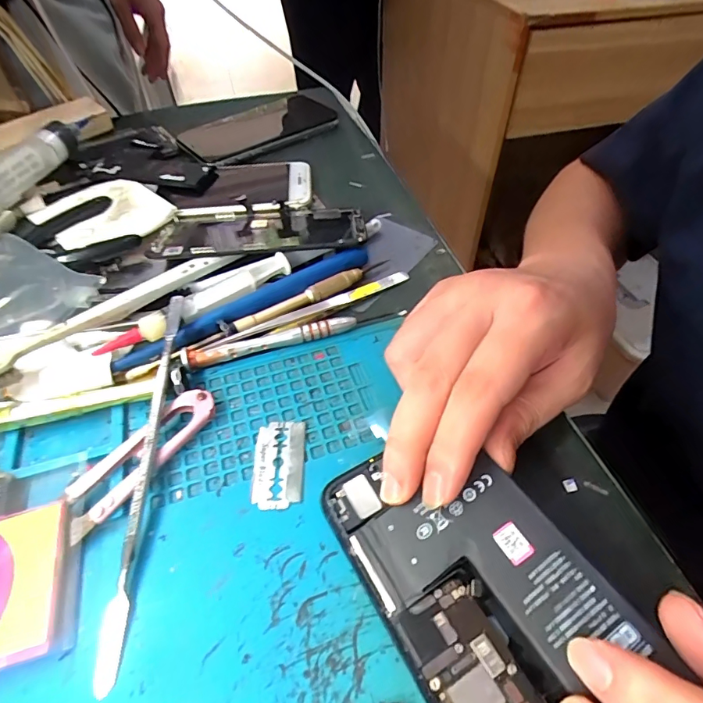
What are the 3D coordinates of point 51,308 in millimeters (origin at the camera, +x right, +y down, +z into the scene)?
(-180, -25, 267)

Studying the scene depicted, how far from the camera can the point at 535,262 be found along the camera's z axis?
0.834 ft

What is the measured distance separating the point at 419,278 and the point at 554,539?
17.4 cm

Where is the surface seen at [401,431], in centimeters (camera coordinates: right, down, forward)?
(2.0, 3.2, 17.8)

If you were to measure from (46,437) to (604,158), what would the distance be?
418 mm

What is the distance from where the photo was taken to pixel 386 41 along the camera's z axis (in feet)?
3.16

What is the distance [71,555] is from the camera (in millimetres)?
174

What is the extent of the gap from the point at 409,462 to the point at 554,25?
2.293ft

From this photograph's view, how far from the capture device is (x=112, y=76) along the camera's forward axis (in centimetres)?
63.0

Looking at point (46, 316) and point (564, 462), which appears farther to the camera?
point (46, 316)

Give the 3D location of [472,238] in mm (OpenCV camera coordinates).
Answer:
(224, -210, 830)

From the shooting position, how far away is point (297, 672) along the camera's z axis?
0.504ft

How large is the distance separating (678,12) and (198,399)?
0.88 metres

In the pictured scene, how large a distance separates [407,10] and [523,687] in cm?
107.8

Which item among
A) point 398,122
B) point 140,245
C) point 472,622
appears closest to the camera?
point 472,622

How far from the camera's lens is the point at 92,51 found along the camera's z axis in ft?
1.88

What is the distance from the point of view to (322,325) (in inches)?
9.69

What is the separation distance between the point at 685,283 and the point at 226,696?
0.980 ft

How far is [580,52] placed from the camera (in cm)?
64.9

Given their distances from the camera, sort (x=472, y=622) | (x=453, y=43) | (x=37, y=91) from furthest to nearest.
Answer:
(x=453, y=43), (x=37, y=91), (x=472, y=622)

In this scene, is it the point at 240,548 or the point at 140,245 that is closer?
the point at 240,548

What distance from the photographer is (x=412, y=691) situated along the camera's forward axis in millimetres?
149
